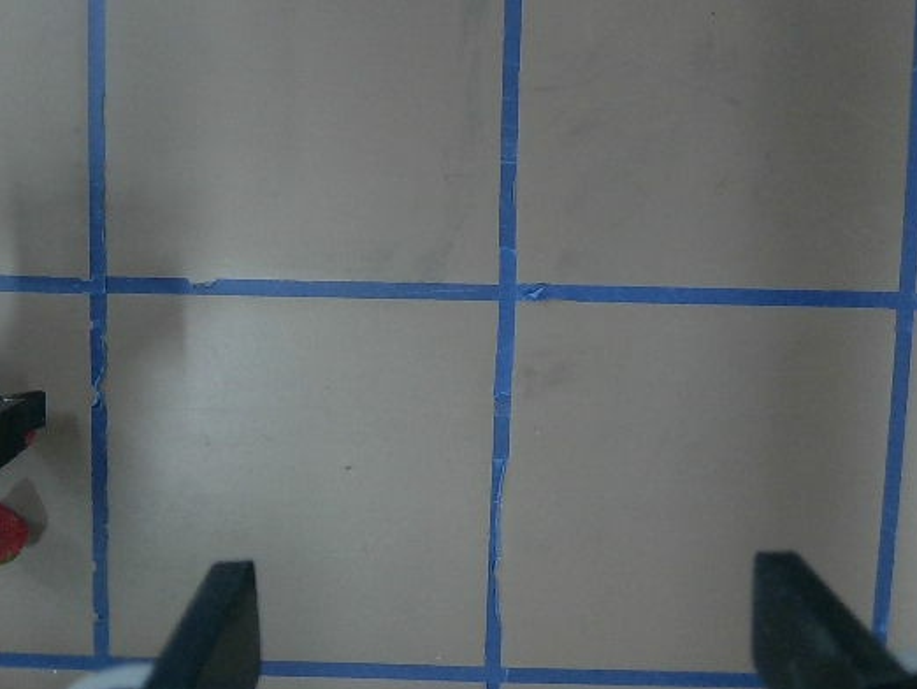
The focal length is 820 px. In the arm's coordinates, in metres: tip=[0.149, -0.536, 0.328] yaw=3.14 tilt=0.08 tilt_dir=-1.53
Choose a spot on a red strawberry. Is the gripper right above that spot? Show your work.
Red strawberry: pixel (0, 533)
Where the gripper would land: (467, 368)
Error right in the picture ≈ -0.273 m
Error up in the picture ≈ -0.086 m
Picture right, in the arm's axes = (cos(yaw), sin(yaw)) = (cos(3.14), sin(3.14)) = (-1.000, 0.002)
Picture up, in the arm's axes = (-sin(yaw), cos(yaw)) = (-0.002, -1.000)
Move = error right × picture right + error up × picture up = -0.273 × (-1.000, 0.002) + (-0.086) × (-0.002, -1.000) = (0.273, 0.085) m
Target = tip + move = (0.149, -0.536) + (0.273, 0.085) = (0.422, -0.451) m
Distance to move = √(0.273² + 0.085²) = 0.286 m
Lined up (within 0.02 m)? 0.286 ≥ 0.02, so no
